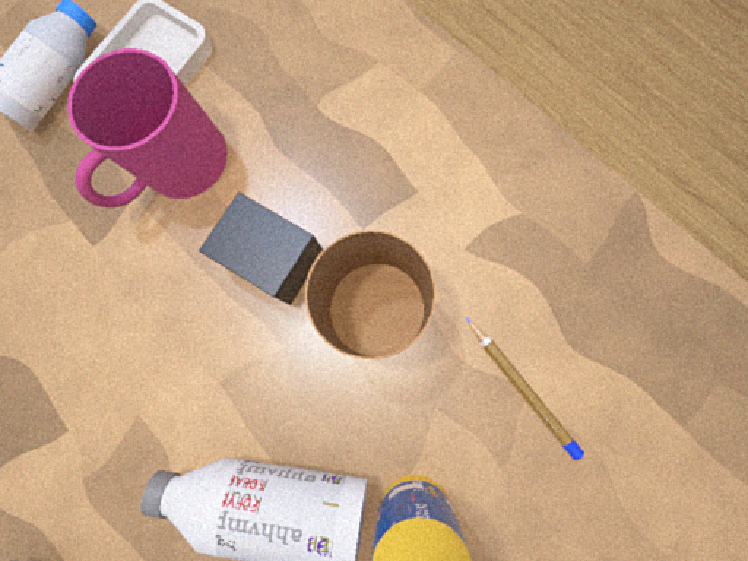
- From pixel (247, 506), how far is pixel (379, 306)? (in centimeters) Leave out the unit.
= 17.1
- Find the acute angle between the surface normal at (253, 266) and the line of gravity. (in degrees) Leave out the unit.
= 0
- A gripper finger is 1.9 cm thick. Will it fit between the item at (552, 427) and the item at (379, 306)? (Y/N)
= Y.
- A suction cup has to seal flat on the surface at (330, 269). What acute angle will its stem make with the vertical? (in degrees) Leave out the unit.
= 89
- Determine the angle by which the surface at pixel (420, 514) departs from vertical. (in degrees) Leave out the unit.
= 0
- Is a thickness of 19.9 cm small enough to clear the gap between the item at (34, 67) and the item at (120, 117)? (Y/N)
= N.
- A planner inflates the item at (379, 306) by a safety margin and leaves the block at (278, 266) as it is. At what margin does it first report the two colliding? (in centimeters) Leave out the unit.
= 2.4
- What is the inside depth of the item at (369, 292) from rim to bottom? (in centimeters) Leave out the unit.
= 8.9
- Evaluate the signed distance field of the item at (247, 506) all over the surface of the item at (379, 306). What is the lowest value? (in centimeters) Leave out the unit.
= 8.5
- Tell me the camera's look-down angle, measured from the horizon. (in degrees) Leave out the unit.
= 79
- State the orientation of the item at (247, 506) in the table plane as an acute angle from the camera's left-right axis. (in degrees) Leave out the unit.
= 8
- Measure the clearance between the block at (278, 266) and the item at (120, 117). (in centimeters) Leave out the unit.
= 5.1
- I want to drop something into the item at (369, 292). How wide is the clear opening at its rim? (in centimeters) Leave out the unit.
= 8.0
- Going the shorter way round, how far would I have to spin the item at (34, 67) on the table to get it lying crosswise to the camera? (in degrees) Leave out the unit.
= 60
